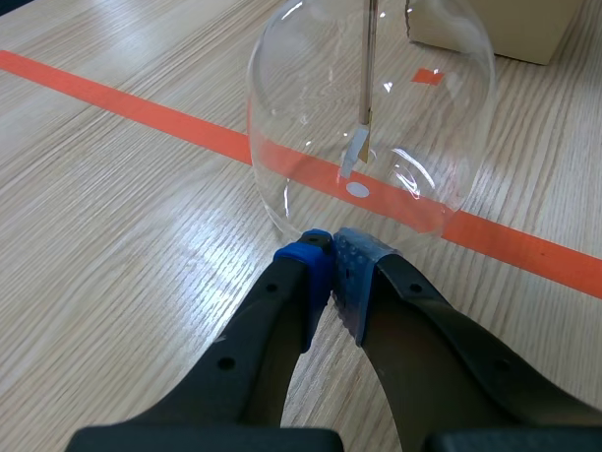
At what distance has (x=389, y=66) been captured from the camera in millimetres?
264

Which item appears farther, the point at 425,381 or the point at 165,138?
the point at 165,138

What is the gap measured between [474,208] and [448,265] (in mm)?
38

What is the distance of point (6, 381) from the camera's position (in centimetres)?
14.7

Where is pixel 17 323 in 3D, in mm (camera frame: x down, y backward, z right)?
(41, -162, -120)

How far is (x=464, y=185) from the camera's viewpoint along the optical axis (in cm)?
19.3

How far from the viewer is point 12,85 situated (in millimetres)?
282

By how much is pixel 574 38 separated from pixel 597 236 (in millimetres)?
184

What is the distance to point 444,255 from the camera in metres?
0.170

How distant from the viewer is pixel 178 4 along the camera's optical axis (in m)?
0.350

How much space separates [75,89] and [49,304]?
0.577ft

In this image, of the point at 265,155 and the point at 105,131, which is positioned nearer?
the point at 265,155

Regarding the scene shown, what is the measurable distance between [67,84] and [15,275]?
0.540 feet

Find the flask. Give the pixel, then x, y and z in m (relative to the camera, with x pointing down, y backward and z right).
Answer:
(417, 95), at (-0.082, -0.241, 0.073)

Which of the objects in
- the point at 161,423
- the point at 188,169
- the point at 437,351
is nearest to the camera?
the point at 161,423

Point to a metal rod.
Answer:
(370, 56)

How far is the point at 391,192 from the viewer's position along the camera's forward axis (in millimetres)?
191

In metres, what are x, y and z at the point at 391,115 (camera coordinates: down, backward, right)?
(-0.065, -0.229, 0.053)

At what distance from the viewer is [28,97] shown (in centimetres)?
26.9
